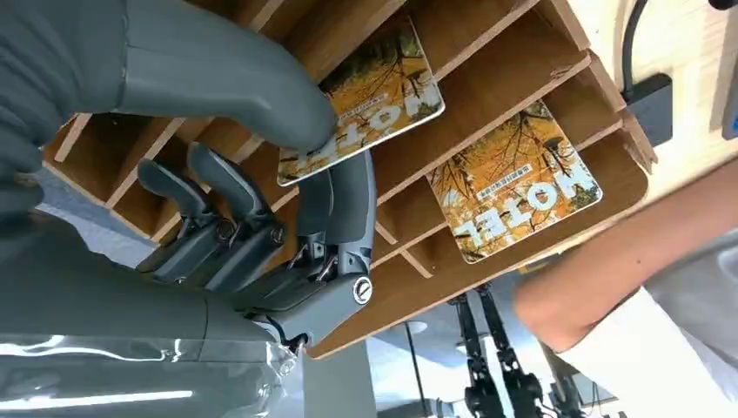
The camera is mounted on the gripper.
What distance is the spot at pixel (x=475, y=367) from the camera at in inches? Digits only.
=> 78.8
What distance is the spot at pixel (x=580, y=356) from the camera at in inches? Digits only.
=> 18.3
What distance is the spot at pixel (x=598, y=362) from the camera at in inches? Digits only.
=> 17.9
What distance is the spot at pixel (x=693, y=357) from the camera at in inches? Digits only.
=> 16.0
